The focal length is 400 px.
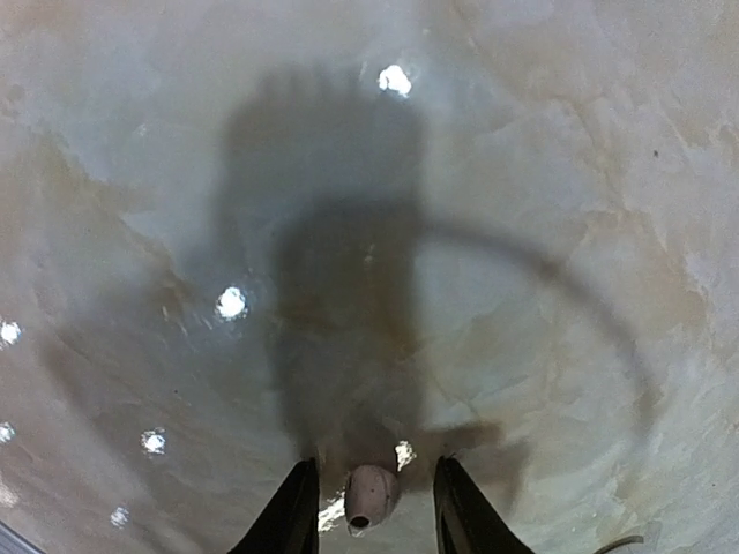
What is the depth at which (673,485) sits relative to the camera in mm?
110

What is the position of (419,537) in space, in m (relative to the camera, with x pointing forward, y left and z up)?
(0.106, -0.016, -0.084)

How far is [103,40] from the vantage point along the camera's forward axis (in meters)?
0.057

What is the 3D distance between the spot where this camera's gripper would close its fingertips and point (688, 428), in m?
0.110

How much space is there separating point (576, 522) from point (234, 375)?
0.128 metres

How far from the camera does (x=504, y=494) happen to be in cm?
10.1

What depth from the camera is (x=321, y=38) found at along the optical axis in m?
0.061

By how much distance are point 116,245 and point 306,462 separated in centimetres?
6.7

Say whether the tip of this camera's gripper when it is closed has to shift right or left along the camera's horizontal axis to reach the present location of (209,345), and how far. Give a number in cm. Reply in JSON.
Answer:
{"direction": "left", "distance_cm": 3.6}

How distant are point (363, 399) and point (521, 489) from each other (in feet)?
0.200

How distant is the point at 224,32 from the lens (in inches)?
2.33

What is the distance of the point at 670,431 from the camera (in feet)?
0.321

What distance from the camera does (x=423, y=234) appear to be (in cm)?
7.4

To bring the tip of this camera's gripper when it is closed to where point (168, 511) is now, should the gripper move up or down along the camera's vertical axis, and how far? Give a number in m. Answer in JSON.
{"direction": "down", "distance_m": 0.025}

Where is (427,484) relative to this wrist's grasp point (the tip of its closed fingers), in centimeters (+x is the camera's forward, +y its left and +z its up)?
(0.4, -1.4, -0.4)

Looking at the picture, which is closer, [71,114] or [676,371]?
[71,114]

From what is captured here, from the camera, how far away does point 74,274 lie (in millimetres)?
73

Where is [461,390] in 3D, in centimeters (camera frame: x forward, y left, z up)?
(8.6, -2.1, -2.6)

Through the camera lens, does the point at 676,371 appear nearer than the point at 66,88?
No

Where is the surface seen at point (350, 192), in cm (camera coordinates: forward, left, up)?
(7.0, 0.4, 1.5)

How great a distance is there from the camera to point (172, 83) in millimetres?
62

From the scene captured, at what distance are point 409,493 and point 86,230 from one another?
0.105 meters

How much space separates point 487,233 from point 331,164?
1.27 inches

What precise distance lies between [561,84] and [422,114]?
2.9 cm
